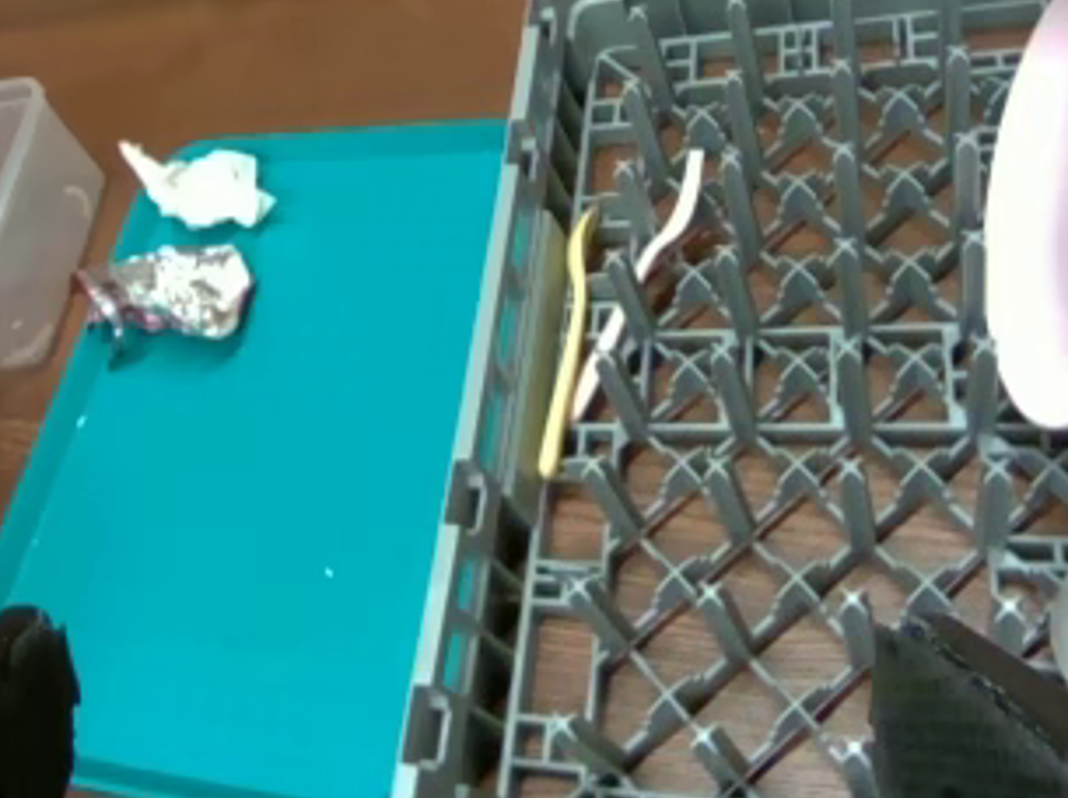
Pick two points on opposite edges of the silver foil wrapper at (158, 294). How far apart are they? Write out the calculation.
True span ≈ 9.9 cm
Endpoints: (90, 299), (251, 288)
Span in the image = √((251 - 90)² + (299 - 288)²) = 161 px
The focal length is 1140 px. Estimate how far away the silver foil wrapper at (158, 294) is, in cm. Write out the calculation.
Distance from the camera = focal length × true span / span in the image = 1140 × 9.9 / 161 = 70.1 cm
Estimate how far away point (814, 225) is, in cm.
60.5
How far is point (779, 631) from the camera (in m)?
0.500
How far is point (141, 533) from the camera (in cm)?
64.9
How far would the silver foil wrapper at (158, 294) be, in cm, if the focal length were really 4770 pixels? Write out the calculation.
Distance from the camera = focal length × true span / span in the image = 4770 × 9.9 / 161 = 293.3 cm
